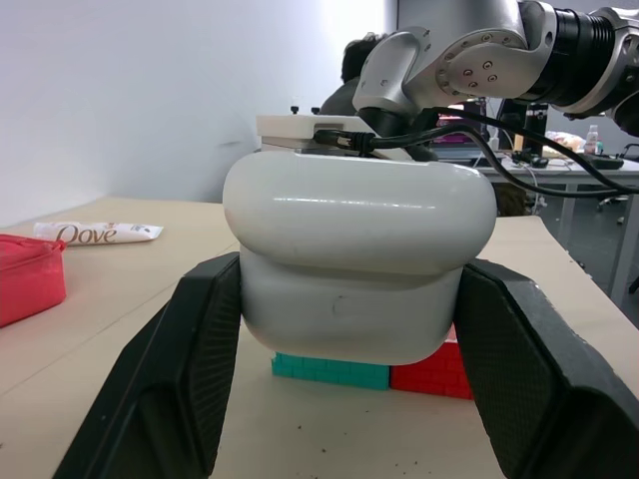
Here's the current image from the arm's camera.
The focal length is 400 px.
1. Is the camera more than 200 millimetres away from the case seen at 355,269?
no
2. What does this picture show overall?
A black two-fingered gripper holds a glossy white rounded object above a pale table, with a tube, a red pouch, coloured blocks and a robot arm around it.
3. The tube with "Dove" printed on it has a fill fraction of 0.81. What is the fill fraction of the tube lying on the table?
The tube's fill fraction is 0.81.
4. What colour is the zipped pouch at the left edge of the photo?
The pouch is red.
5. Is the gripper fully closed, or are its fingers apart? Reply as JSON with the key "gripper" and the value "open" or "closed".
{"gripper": "open"}
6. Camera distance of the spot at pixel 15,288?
That's 330 millimetres.
